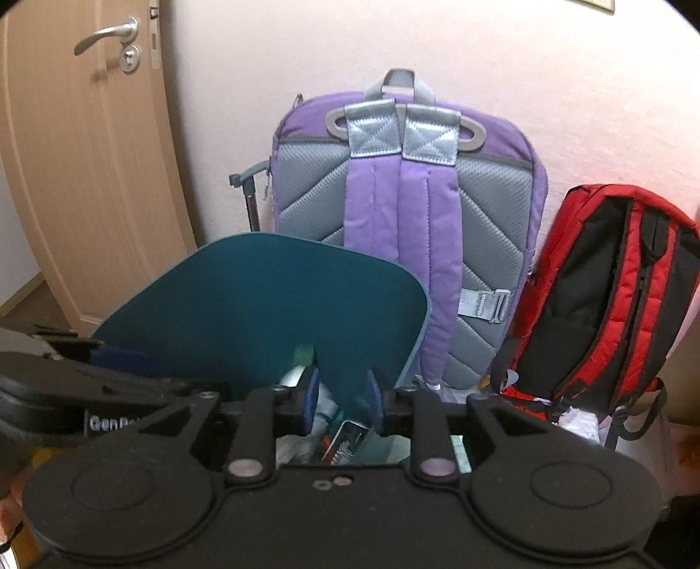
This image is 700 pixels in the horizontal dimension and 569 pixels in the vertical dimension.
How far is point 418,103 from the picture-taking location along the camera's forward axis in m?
0.246

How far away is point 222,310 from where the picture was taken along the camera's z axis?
32.8cm

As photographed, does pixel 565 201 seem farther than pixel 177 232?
No

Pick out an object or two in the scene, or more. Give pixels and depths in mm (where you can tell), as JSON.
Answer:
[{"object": "wooden door", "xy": [88, 175], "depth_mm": 538}, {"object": "dark wrapper", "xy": [348, 442]}]

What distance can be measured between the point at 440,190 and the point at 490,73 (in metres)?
0.235

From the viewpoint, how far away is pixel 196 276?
0.289 metres

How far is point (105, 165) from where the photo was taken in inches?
20.41

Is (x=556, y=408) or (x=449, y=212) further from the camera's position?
(x=556, y=408)

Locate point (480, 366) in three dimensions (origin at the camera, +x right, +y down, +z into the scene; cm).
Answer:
(18.4, 9.2, 41.3)

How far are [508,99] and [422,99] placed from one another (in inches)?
7.57

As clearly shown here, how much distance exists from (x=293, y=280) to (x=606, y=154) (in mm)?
446

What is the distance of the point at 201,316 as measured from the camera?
0.305m

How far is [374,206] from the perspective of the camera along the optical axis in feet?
0.984

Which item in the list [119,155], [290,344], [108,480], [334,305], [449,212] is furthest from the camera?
[119,155]

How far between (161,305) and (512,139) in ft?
1.137

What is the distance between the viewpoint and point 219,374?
13.57 inches

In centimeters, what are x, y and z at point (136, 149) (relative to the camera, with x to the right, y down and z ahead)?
(-40.9, -29.1, 49.3)

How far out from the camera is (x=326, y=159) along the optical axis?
1.016 feet
